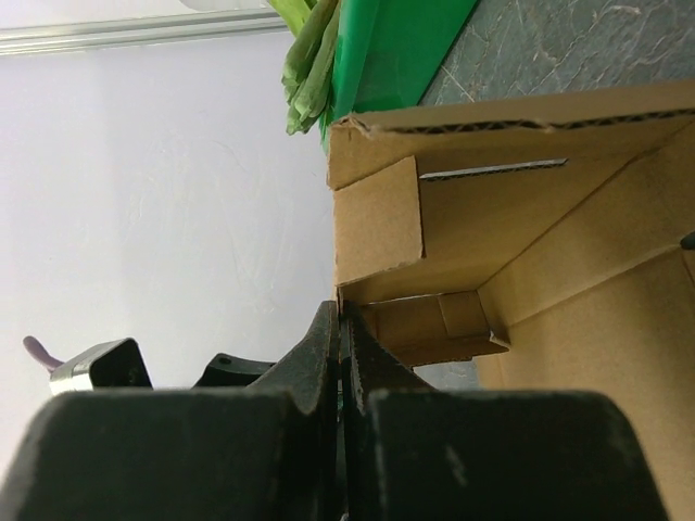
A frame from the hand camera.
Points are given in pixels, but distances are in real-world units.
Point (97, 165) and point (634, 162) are 0.803 m apart.
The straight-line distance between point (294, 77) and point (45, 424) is 0.212 m.
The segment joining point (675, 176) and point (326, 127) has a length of 0.186 m.
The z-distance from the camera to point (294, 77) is 0.216 m.
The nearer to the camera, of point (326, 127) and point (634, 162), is point (634, 162).
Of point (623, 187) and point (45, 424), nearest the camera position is point (45, 424).
